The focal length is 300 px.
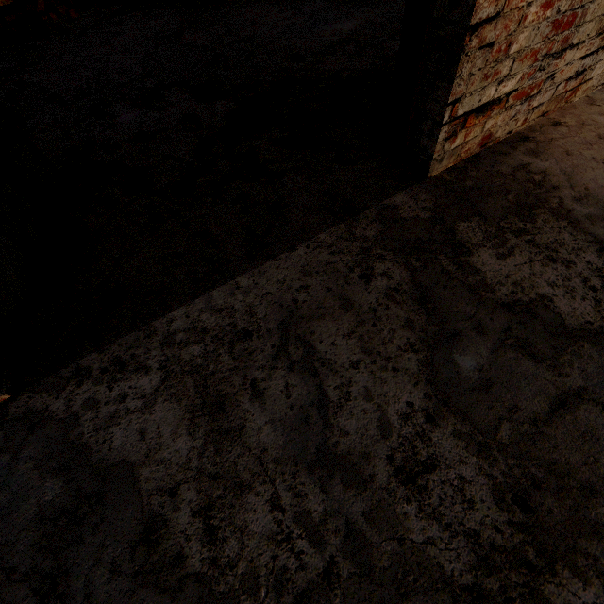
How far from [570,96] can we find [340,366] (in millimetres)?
2482

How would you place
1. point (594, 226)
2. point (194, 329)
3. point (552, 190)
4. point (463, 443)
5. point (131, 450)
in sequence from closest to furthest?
point (463, 443), point (131, 450), point (194, 329), point (594, 226), point (552, 190)

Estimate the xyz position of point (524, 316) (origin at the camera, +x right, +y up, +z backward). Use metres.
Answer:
(0.95, -0.06, -1.29)

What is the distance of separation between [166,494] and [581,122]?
10.2ft

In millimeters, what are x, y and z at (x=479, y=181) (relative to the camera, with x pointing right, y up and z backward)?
(1044, 706, -1772)

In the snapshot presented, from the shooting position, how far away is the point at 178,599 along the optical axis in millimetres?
908

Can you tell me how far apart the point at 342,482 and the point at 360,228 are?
3.99 ft

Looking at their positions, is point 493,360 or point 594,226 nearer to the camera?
point 493,360

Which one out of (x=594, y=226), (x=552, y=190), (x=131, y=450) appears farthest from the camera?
(x=552, y=190)

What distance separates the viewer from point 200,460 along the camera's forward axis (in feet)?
3.65

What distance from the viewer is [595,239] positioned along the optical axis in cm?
147

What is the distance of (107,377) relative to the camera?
52.5 inches

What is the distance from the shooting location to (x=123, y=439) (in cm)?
118

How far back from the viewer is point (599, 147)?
1828mm

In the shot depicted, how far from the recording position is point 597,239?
146 cm

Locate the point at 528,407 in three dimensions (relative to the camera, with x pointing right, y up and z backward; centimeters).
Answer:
(82, -38, -110)

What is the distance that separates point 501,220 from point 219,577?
6.38ft

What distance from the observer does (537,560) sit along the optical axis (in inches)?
34.5

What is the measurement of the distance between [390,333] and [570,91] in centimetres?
218

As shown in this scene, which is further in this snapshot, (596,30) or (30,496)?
(596,30)

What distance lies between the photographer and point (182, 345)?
4.52 ft

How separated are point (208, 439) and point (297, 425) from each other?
1.13 feet

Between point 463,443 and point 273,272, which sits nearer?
point 463,443
